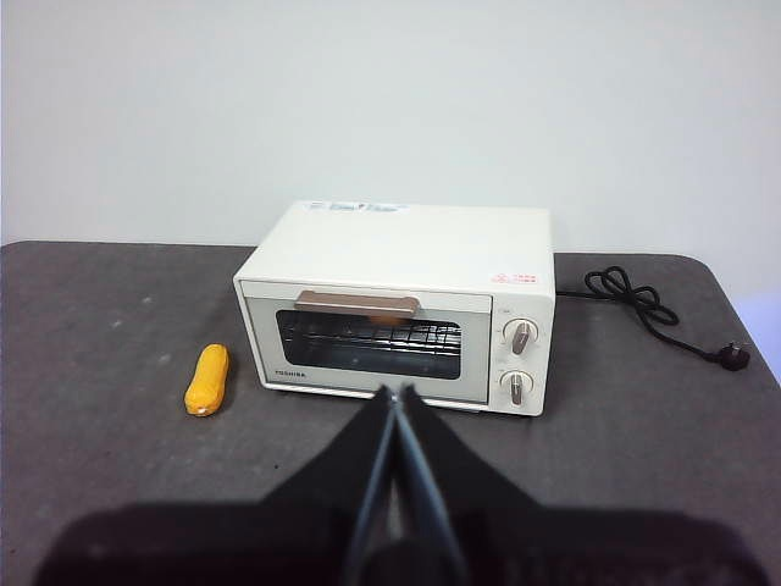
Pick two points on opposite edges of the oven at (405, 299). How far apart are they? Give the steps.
Physical size ≈ 35.4 cm
Endpoints: (234, 282), (555, 315)
Size in the image = √((555 - 234)² + (315 - 282)²) = 323 px
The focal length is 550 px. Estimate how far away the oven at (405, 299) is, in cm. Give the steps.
Distance from the camera = focal length × physical size / size in the image = 550 × 35.4 / 323 = 60.3 cm
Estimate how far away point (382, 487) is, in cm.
10.5
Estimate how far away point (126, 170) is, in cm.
104.1
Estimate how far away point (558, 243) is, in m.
1.02
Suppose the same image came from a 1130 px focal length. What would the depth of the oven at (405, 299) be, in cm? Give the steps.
Distance from the camera = focal length × physical size / size in the image = 1130 × 35.4 / 323 = 123.8 cm
